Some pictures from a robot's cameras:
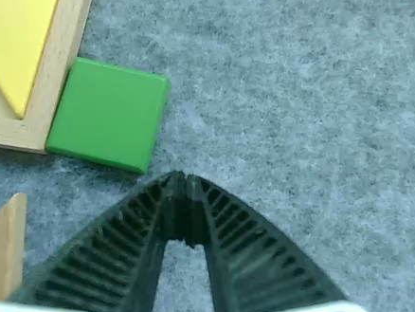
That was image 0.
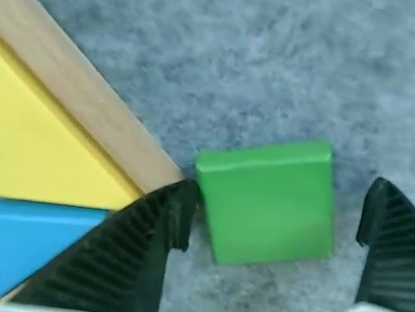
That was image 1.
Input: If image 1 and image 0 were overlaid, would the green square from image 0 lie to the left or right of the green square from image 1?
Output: Left.
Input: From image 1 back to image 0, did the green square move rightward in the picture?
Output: No.
